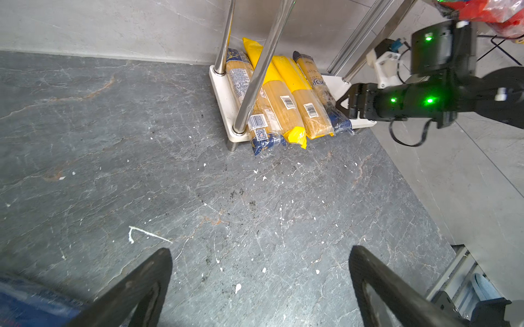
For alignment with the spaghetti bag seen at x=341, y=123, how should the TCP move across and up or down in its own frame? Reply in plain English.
Aligning the claw with the spaghetti bag seen at x=341, y=123 in the gripper frame takes 20.1 cm to the right and 4.9 cm down.
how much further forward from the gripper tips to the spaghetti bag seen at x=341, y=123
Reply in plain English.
In the pointing direction, the distance still to close between the jaws and the spaghetti bag seen at x=341, y=123 is 37.3 cm.
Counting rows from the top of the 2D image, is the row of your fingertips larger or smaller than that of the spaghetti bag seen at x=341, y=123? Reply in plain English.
The row number is larger for the fingertips.
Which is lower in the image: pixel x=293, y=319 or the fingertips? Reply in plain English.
In the image, pixel x=293, y=319 appears lower than the fingertips.
